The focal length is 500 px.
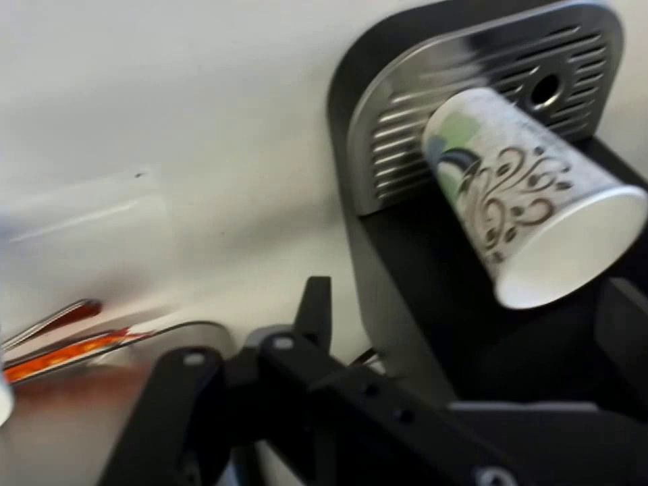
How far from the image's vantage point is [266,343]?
11.6 cm

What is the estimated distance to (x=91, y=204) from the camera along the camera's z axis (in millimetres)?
316

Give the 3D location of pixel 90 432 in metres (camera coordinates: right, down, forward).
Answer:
(-0.177, 0.145, 0.396)

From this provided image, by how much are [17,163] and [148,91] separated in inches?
3.16

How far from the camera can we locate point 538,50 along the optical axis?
11.43 inches

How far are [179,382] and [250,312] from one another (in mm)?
362

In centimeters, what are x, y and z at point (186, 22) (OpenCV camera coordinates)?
(-6.8, -11.0, 25.4)

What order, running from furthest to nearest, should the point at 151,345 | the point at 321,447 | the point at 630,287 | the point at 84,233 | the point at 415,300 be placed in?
the point at 151,345, the point at 84,233, the point at 415,300, the point at 630,287, the point at 321,447

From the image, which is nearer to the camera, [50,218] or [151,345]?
[50,218]

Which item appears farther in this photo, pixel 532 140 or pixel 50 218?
pixel 50 218

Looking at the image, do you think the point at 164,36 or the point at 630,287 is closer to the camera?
the point at 630,287

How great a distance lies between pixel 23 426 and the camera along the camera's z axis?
40.1 centimetres

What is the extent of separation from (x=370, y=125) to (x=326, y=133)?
5.2 centimetres

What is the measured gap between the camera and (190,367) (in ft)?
0.348

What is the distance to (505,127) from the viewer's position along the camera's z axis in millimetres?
261

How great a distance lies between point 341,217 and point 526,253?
197 mm

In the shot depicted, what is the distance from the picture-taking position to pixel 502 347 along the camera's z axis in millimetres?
274

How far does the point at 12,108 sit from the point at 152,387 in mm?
219

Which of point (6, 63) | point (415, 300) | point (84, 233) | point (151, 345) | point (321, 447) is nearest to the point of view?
point (321, 447)

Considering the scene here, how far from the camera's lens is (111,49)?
0.829 ft

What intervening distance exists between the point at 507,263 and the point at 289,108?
0.164 metres

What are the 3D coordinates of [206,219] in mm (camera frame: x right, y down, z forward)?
(-82, -17, 357)

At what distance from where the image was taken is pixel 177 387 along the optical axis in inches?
3.98
